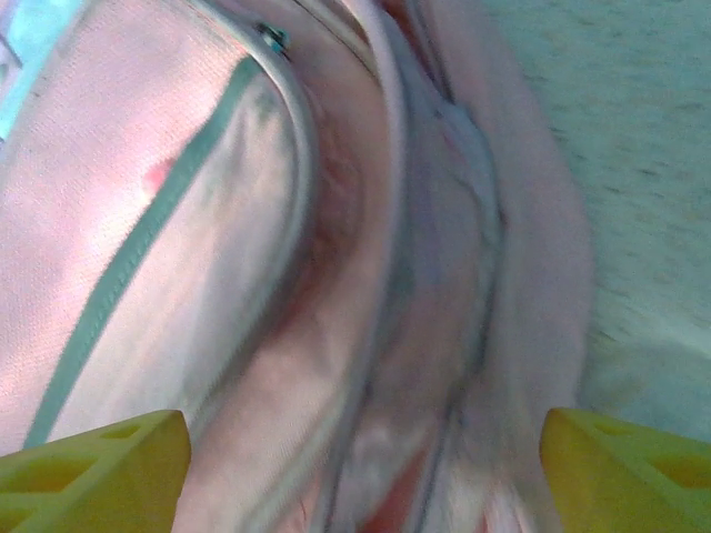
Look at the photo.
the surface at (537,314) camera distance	14.7 centimetres
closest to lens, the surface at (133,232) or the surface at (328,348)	the surface at (328,348)
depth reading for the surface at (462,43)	15.9 centimetres
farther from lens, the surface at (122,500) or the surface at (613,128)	the surface at (613,128)
